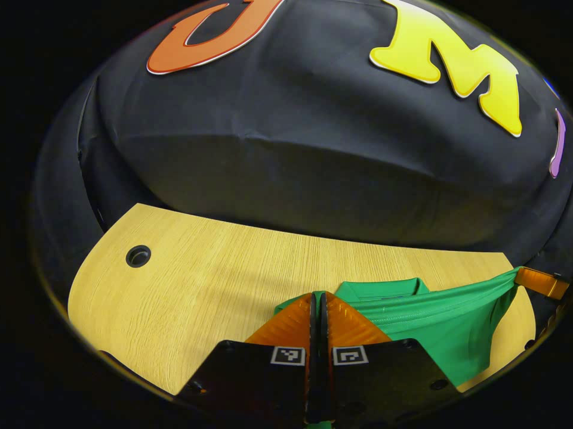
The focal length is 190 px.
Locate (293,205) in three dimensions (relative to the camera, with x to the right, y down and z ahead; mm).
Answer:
(11, -16, 303)

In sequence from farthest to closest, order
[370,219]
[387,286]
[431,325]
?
[370,219] → [387,286] → [431,325]

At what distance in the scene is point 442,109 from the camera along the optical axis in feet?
0.526

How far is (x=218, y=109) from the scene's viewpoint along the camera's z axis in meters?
0.232

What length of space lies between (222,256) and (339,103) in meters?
0.297

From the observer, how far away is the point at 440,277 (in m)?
0.246

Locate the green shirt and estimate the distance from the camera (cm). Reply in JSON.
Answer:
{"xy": [440, 322], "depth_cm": 16.4}

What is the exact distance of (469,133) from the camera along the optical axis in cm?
16.2

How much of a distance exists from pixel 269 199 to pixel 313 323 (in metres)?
0.235

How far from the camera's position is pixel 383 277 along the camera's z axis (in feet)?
0.859

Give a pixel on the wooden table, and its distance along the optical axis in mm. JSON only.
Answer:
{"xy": [190, 286], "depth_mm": 227}

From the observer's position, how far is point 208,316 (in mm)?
193

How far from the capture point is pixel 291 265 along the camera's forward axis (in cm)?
27.8

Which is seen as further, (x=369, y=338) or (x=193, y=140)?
(x=193, y=140)

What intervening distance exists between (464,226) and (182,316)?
0.509 meters

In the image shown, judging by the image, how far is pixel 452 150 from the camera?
7.36 inches

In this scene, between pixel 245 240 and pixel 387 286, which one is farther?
pixel 245 240

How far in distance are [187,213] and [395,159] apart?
1.274 ft

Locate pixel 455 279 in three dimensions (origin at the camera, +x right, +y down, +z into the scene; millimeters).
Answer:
(311, 141, 234)
